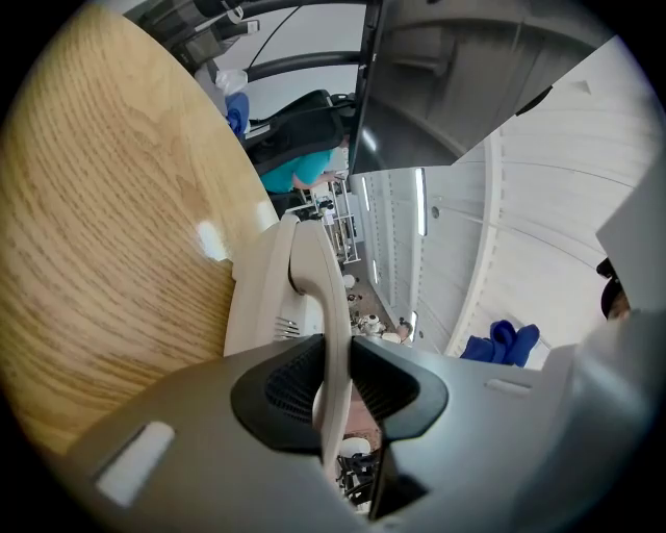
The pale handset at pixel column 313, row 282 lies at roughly 9.1 centimetres from the camera.
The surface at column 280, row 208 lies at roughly 115.5 centimetres from the camera.
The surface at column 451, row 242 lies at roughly 240.0 centimetres from the camera.
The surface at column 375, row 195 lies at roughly 428.0 centimetres from the camera.
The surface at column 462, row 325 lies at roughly 214.4 centimetres from the camera.
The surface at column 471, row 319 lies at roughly 207.1 centimetres from the camera.
